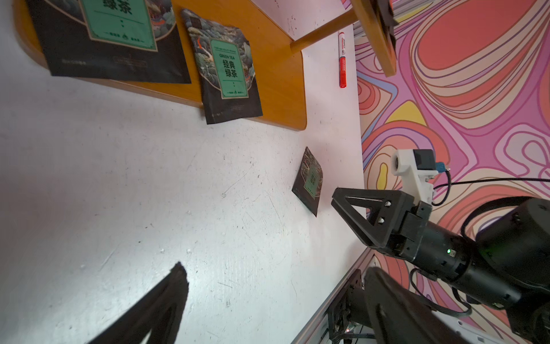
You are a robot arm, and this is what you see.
Operator: How far does the camera sit from the surface at [369, 299]?
Robot: About 0.092 m.
Operator: Compare the depth of the surface at [91, 217] and the surface at [206, 120]; which is closer to the camera?
Robot: The surface at [91, 217].
Operator: Depth ordering question: the surface at [208, 216] in front of the surface at [335, 284] relative to the camera?
Robot: Yes.
Operator: Compute the norm of the vector from the surface at [206, 120] to the surface at [208, 216].
Robot: About 0.083 m.
Operator: Answer this for the image: the surface at [470, 48] closer to the camera than the surface at [371, 277]?
Robot: No.
Operator: what's the real distance the surface at [369, 299] to the surface at [371, 277]
Robot: About 0.012 m.
